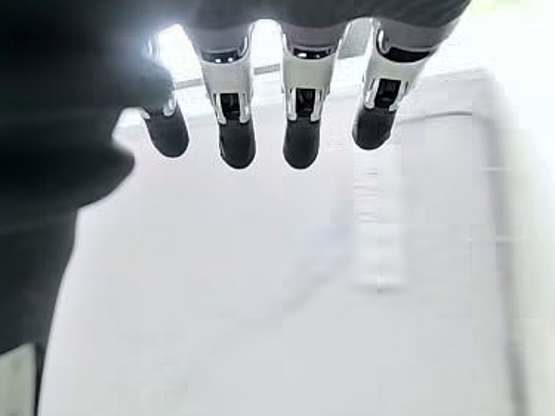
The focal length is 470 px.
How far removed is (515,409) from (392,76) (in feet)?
2.283

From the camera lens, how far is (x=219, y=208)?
0.840m

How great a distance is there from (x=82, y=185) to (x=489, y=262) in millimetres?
760

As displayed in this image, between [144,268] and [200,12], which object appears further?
[144,268]

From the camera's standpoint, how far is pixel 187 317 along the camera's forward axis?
85.6 centimetres

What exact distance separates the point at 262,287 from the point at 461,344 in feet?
1.099

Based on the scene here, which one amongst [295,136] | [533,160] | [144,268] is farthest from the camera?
[144,268]

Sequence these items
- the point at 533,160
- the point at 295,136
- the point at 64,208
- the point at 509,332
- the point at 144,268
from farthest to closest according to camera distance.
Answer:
the point at 144,268 > the point at 509,332 > the point at 533,160 > the point at 295,136 > the point at 64,208

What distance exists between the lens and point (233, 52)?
0.117 m

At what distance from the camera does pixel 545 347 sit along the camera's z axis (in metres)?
0.512

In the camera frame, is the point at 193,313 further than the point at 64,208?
Yes

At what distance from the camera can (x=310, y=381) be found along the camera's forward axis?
0.811 metres

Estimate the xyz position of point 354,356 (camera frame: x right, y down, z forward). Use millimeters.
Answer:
(131, 254, 792)

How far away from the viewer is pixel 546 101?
1.679 feet

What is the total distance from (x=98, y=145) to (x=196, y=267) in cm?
80.9

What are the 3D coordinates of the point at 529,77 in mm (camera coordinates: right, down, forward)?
(306, -158, 589)

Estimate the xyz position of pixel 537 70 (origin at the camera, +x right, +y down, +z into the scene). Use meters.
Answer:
(0.295, -0.155, 0.550)

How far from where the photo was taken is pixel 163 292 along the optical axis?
2.836 ft

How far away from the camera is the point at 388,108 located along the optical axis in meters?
0.176

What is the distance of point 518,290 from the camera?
65.6 cm

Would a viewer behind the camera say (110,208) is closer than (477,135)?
No

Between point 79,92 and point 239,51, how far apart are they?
7.3 cm

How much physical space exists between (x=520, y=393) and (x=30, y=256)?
2.382 ft
